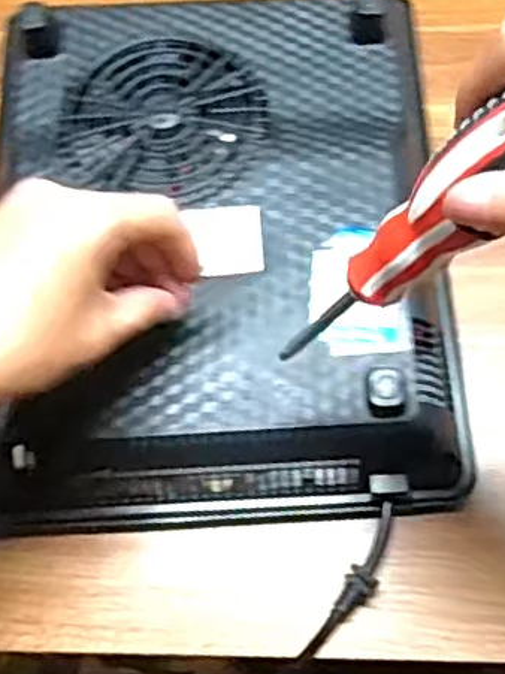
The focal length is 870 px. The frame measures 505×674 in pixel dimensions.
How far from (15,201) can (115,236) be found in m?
0.043

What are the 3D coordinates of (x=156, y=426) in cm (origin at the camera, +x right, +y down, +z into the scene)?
(-4.8, 4.5, 44.7)

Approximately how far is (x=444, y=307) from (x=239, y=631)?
8.25 inches

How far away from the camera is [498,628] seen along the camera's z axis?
43.8cm

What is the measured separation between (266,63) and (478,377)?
230 millimetres

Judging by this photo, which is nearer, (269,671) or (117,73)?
(117,73)

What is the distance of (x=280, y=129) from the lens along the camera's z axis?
0.509 m

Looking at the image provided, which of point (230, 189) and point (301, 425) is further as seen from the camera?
point (230, 189)

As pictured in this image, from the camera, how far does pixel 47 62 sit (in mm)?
541

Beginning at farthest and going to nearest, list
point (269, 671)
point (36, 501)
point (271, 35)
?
1. point (269, 671)
2. point (271, 35)
3. point (36, 501)

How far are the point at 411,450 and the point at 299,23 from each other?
0.283 meters

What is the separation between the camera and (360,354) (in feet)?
1.481

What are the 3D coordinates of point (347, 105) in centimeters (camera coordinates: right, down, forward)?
(5.8, -14.0, 52.2)

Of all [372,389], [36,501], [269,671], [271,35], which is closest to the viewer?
[372,389]

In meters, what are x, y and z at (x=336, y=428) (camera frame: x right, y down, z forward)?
(0.043, 0.046, 0.439)

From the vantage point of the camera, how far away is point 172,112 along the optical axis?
512mm

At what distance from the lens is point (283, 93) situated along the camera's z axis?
524 millimetres

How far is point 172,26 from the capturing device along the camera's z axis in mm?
546

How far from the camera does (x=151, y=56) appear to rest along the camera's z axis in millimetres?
531

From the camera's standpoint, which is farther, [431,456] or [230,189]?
[230,189]

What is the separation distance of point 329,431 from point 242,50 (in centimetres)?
24.7

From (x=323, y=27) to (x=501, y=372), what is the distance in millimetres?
244

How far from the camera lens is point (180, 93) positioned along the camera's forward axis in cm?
51.6
